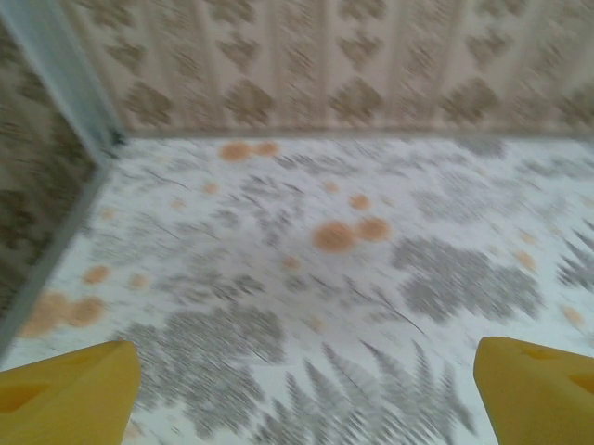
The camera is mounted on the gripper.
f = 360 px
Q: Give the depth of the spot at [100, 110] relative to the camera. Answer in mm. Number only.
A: 496
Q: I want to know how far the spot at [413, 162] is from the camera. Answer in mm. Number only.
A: 427
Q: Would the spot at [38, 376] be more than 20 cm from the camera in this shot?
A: No.
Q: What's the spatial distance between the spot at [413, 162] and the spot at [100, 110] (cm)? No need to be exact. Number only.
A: 42
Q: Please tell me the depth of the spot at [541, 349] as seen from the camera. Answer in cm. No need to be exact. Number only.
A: 8
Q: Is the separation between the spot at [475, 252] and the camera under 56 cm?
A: Yes.
